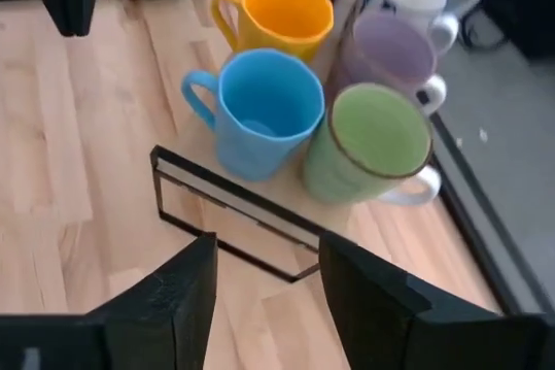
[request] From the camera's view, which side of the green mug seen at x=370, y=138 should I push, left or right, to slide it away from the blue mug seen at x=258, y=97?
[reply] left
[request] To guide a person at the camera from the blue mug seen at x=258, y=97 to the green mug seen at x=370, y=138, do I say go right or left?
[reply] right
